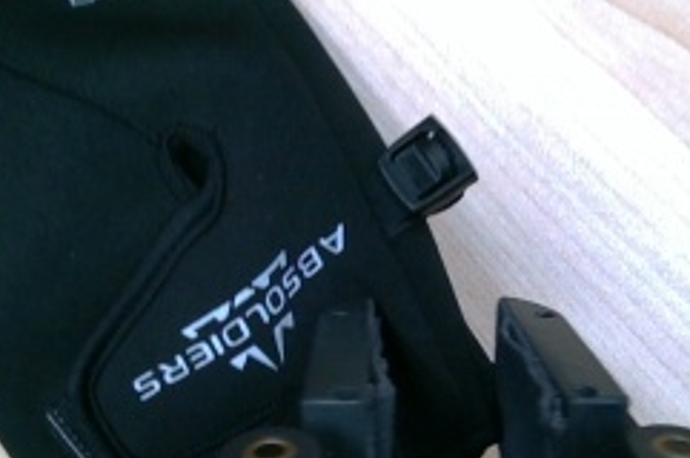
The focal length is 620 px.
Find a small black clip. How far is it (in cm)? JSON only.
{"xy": [428, 170], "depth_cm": 10.0}
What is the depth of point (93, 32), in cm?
12.7
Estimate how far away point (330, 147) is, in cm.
11.6
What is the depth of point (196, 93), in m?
0.122
